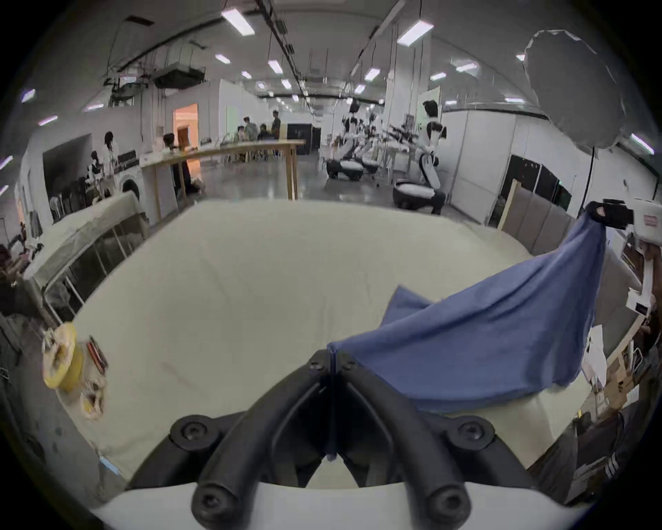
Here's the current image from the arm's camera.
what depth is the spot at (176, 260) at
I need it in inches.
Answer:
19.9 inches
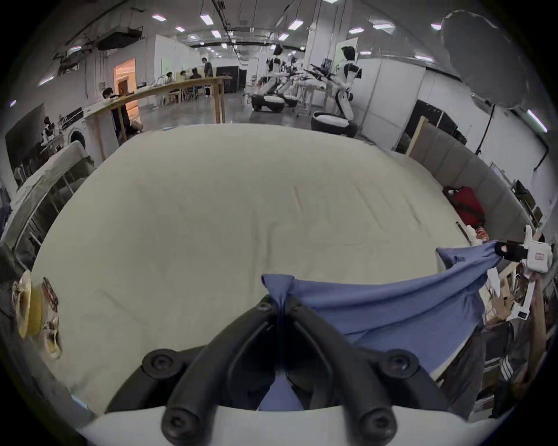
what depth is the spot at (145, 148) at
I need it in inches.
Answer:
21.1 inches
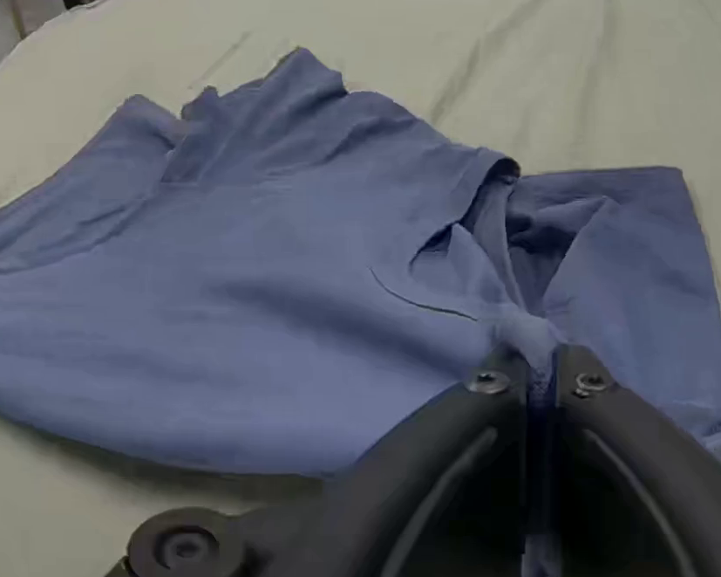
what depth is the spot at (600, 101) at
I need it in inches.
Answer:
13.2 inches
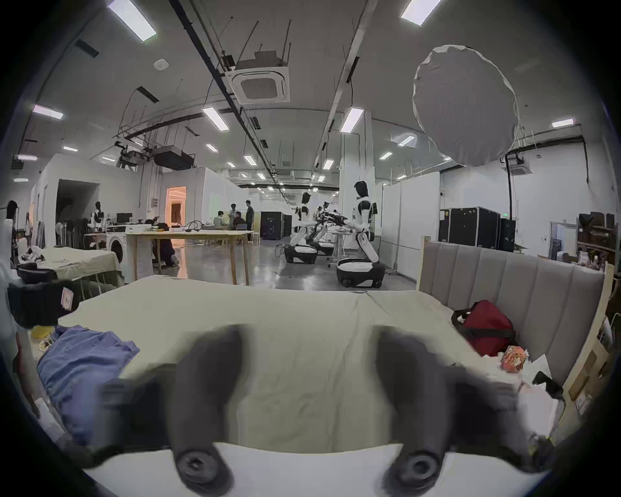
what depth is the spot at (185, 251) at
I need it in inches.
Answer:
195.5 inches
